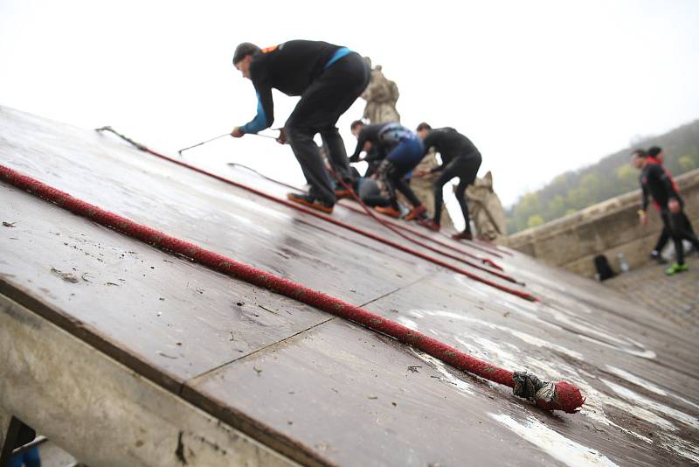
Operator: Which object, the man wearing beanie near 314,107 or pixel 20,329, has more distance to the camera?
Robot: the man wearing beanie near 314,107
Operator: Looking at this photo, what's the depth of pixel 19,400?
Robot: around 45.7 inches
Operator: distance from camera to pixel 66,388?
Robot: around 43.9 inches
